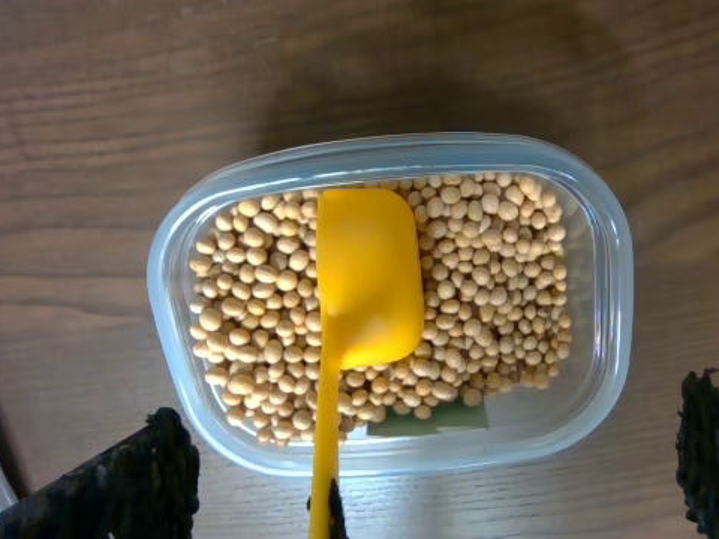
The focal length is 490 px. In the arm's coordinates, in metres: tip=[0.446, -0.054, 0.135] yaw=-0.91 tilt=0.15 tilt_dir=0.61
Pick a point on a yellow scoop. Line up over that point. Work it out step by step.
Yellow scoop: at (367, 277)
Going straight down, the gripper lands at: (418, 313)
Error right in the image ≈ -0.017 m
Error up in the image ≈ 0.014 m
Image right, in the arm's axes = (cos(yaw), sin(yaw)) = (cos(-0.91), sin(-0.91)) = (0.614, -0.790)
Image up, in the arm's axes = (-sin(yaw), cos(yaw)) = (0.790, 0.614)
Move = error right × image right + error up × image up = -0.017 × (0.614, -0.790) + 0.014 × (0.790, 0.614) = (0.001, 0.022) m
New position = tip + move = (0.446, -0.054) + (0.001, 0.022) = (0.447, -0.032) m
Length of the move = √(0.001² + 0.022²) = 0.022 m
Lined up to begin with (within 0.02 m)? 0.022 ≥ 0.02, so no
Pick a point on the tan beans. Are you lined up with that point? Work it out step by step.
Tan beans: at (499, 285)
Going straight down, the gripper lands at: (418, 313)
Error right in the image ≈ 0.031 m
Error up in the image ≈ 0.001 m
Image right, in the arm's axes = (cos(yaw), sin(yaw)) = (cos(-0.91), sin(-0.91)) = (0.614, -0.790)
Image up, in the arm's axes = (-sin(yaw), cos(yaw)) = (0.790, 0.614)
Move = error right × image right + error up × image up = 0.031 × (0.614, -0.790) + 0.001 × (0.790, 0.614) = (0.020, -0.024) m
New position = tip + move = (0.446, -0.054) + (0.020, -0.024) = (0.466, -0.078) m
Length of the move = √(0.020² + (-0.024)²) = 0.031 m
Lined up (within 0.02 m)? 0.031 ≥ 0.02, so no
